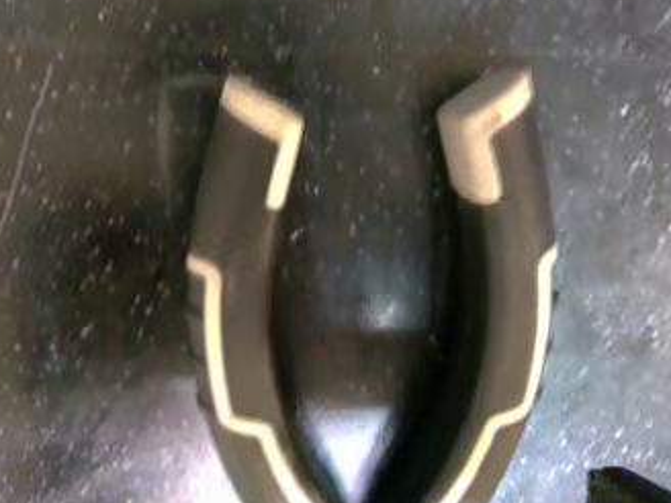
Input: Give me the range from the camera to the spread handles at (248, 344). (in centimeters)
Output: 10 centimeters or so.
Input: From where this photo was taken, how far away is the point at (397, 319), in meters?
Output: I'd estimate 0.12 meters.
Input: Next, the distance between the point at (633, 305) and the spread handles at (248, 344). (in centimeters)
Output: Somewhere around 7 centimeters.
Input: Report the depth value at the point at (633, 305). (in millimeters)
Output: It's about 124 millimeters away.
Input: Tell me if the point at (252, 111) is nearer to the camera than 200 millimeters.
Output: Yep.
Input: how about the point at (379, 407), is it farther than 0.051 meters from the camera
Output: Yep.
